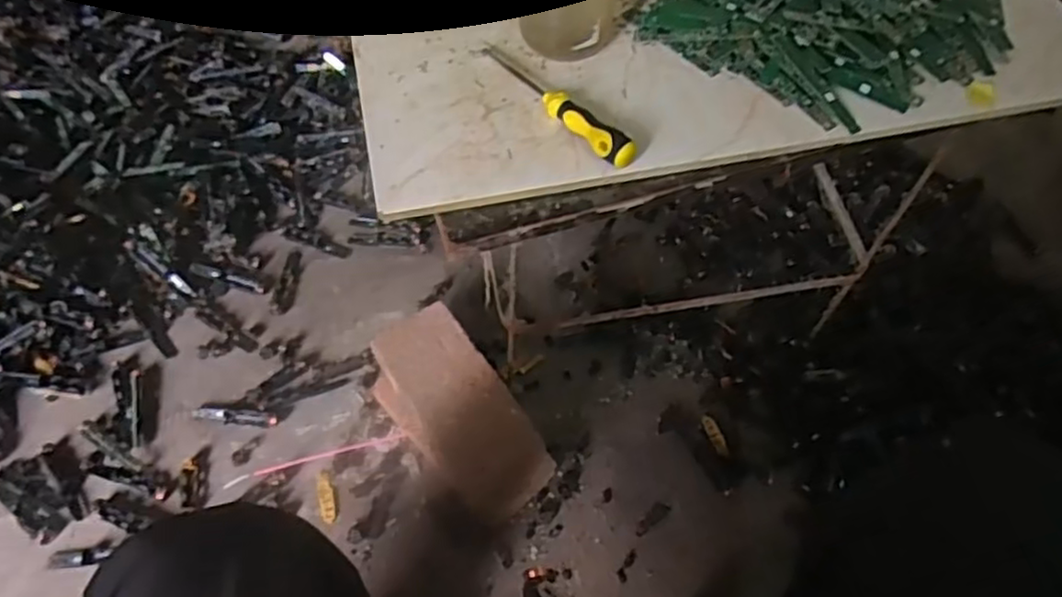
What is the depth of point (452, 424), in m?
0.78
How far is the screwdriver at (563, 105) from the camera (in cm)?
52.6
